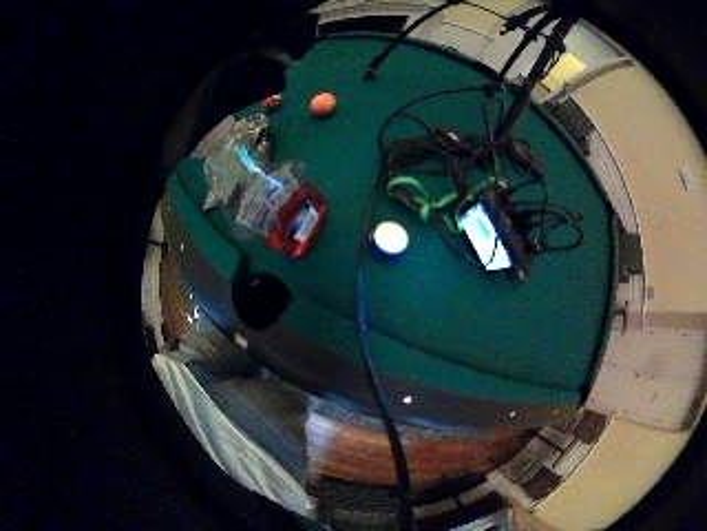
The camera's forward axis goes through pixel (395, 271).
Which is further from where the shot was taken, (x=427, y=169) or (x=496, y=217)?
(x=427, y=169)

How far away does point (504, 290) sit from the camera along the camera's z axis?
0.295m

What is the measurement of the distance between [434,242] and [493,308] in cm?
17.4

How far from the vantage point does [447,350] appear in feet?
0.915

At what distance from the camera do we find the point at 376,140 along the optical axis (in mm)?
293

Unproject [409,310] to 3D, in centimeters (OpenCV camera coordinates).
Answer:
(2.4, 6.7, 28.1)

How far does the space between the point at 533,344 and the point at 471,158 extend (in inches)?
17.15

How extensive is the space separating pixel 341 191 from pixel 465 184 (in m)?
0.233

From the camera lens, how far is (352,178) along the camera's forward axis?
28.2 cm

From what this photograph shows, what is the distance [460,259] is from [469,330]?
132mm

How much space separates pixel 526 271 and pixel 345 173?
0.361m

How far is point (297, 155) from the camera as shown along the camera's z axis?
27.4 centimetres

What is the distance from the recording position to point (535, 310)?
297 mm

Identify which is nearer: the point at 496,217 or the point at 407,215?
the point at 496,217

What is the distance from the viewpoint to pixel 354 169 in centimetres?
28.4

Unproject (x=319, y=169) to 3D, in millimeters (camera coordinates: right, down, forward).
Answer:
(-150, -201, 277)

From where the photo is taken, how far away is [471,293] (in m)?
0.290

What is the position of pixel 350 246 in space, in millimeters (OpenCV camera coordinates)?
(-75, -41, 271)

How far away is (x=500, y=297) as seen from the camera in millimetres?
293

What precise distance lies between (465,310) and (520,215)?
18.4 centimetres
